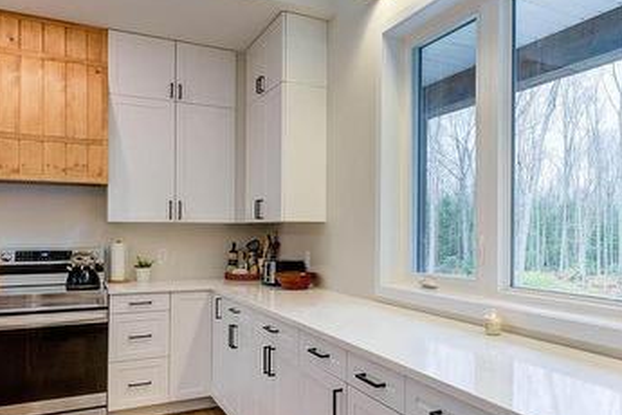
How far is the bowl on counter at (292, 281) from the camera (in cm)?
335.4
